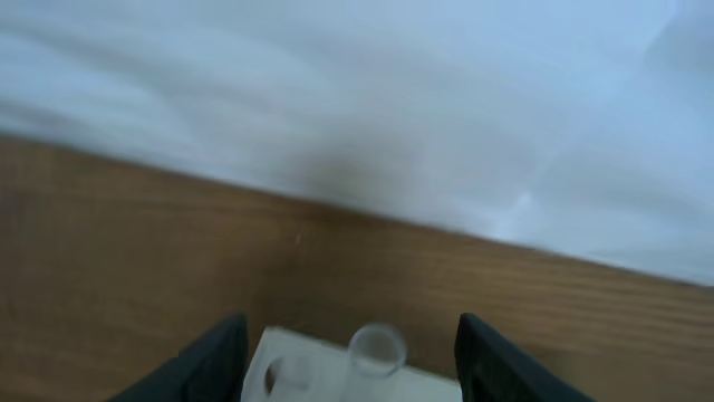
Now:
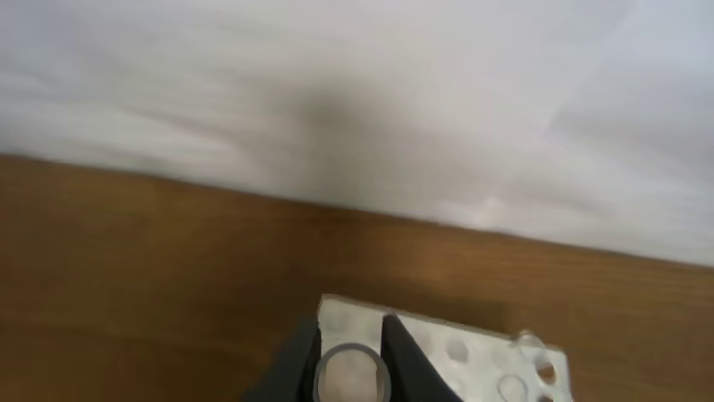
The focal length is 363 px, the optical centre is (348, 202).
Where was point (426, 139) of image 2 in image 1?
[439, 91]
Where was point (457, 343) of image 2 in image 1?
out of view
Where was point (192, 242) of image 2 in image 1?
[95, 235]
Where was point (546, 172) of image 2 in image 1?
[609, 152]
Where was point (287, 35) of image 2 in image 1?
out of view
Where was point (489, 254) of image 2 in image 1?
[516, 274]
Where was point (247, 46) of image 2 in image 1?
out of view
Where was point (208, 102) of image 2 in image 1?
[122, 23]
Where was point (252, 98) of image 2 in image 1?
[185, 17]
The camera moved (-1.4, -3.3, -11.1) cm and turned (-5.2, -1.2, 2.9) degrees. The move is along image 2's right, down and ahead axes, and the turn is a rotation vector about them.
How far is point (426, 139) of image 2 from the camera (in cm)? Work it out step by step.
Same point in image 1: (439, 91)
Lens distortion: small
Corrected for the turn = (439, 91) rotated by (5.2, 1.2, -2.9) degrees = (444, 48)
Disparity in y = 48 - 139 = -91 px
Pixels from centre = 48 - 202 = -154 px
Depth = (focal length · move down - pixels from centre · move ahead) / disparity = (363 · (-3.3) - (-154) · (-11.1)) / (-91) = (-1197.9 - 1709.4) / (-91) = -2907.3 / (-91) = 31.9 cm
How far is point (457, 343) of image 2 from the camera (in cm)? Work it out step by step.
Same point in image 1: out of view, so can't triangulate
Estimated depth ≈ 25.3 cm
